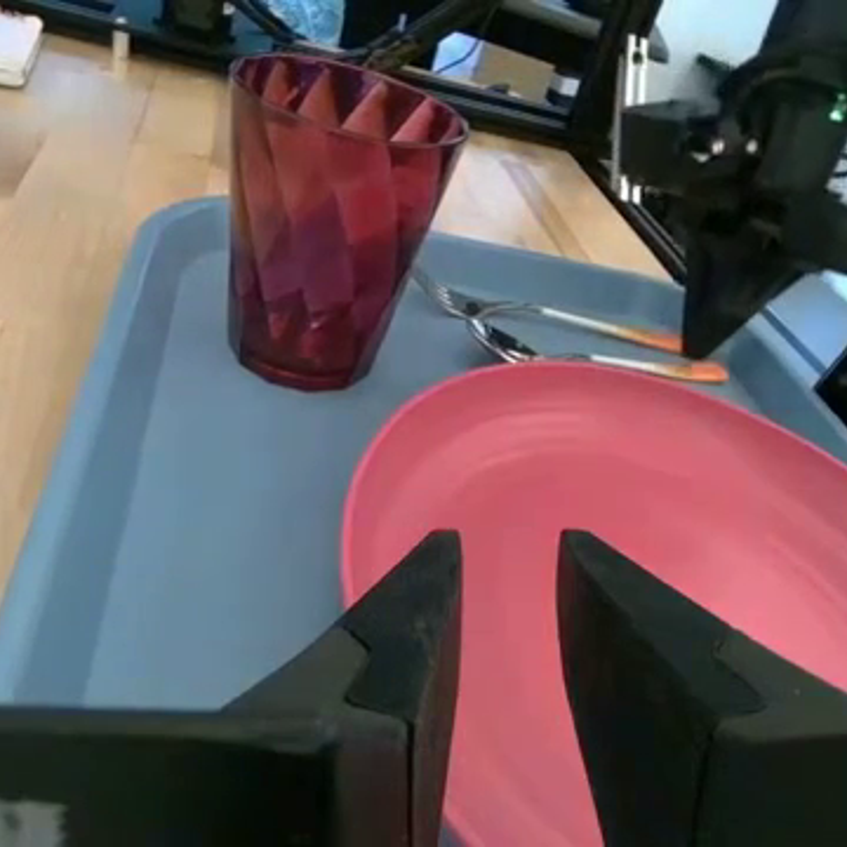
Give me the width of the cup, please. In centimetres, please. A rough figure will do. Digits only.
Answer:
8
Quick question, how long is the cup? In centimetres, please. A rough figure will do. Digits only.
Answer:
13
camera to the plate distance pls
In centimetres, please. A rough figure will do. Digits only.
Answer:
33
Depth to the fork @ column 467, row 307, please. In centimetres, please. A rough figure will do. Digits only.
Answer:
43
